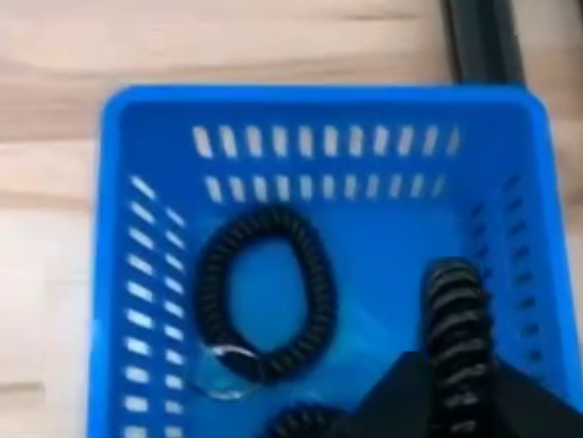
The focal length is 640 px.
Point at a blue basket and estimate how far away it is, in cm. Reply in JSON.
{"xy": [412, 166], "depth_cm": 19.7}
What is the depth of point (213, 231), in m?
0.208
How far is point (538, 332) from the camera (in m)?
0.171
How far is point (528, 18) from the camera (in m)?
0.249
